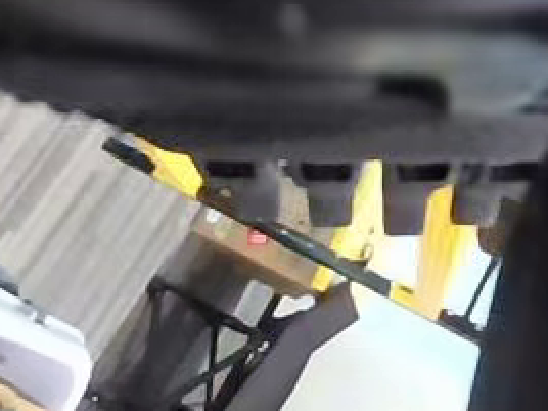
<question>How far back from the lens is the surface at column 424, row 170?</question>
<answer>10.6 cm.</answer>
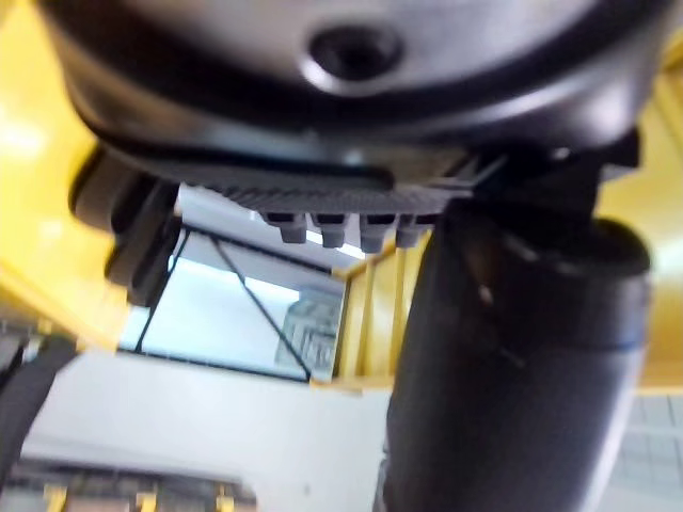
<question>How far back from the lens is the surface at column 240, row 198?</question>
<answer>7.1 cm.</answer>
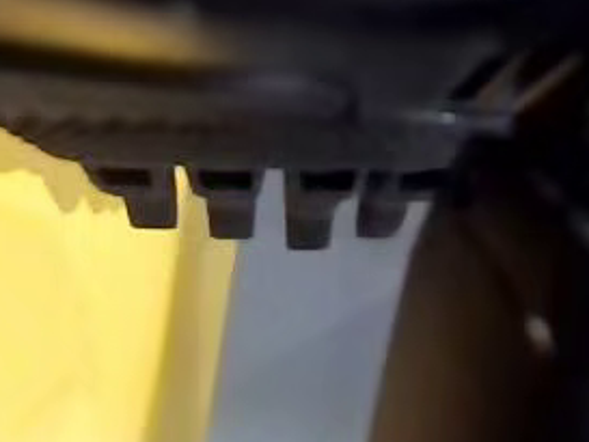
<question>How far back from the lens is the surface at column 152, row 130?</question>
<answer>6.6 cm.</answer>
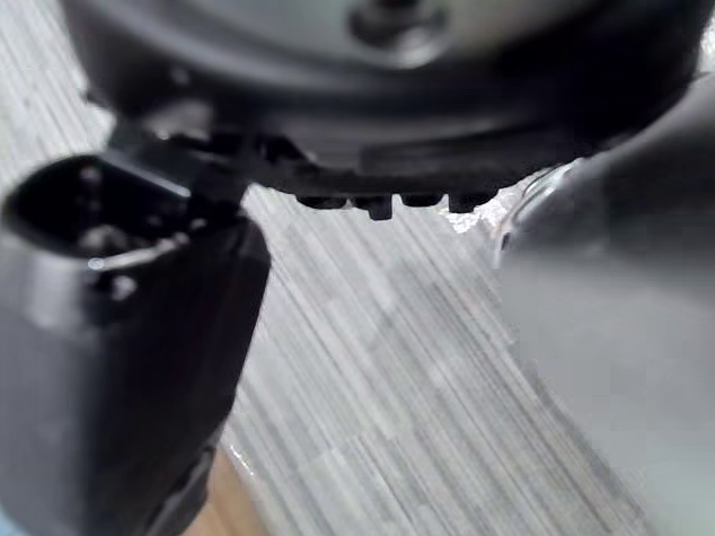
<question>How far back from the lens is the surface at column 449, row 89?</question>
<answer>4.8 cm.</answer>
